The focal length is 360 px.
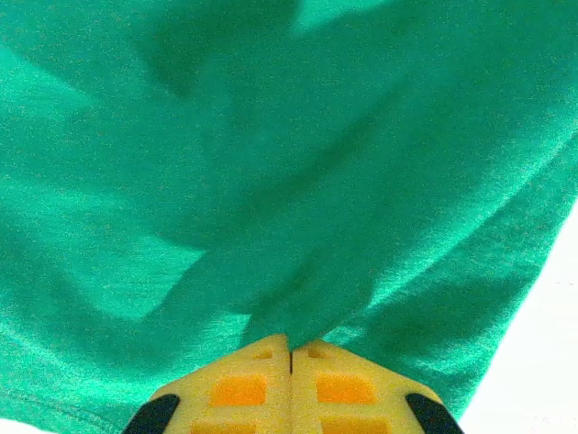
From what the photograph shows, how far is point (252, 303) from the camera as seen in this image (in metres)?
0.10

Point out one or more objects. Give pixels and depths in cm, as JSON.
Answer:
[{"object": "t-shirt", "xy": [271, 162], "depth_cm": 9.1}]

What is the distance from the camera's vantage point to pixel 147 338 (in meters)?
0.11

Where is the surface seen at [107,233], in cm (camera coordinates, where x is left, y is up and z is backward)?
(5.3, -0.5, -10.4)

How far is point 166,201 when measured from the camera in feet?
0.32

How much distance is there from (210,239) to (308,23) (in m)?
0.06

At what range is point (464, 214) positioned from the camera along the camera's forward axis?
0.279 feet

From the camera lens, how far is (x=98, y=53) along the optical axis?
87 mm

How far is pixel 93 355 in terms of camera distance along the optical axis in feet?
0.38

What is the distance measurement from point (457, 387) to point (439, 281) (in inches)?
1.33

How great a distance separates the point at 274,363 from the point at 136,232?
0.185 ft

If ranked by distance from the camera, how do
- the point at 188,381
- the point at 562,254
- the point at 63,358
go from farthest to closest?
1. the point at 63,358
2. the point at 562,254
3. the point at 188,381

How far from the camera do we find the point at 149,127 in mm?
93

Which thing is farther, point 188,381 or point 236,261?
point 236,261

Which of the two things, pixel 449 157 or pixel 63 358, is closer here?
pixel 449 157

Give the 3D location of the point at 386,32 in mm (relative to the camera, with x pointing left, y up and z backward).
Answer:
(-21, 40, -79)

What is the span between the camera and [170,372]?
0.11 meters
